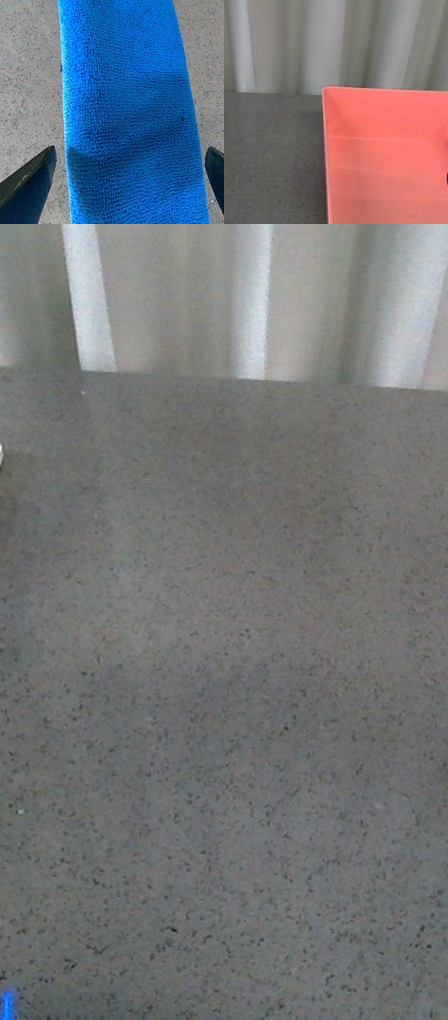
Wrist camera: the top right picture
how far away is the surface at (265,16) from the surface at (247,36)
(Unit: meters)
0.057
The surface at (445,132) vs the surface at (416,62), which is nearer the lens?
surface at (445,132)
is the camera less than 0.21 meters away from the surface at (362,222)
No.
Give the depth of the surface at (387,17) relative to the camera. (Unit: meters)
0.650
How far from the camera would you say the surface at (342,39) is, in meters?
0.652
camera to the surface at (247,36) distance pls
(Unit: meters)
0.626
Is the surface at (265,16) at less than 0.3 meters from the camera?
No.
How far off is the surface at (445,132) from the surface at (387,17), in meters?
0.251
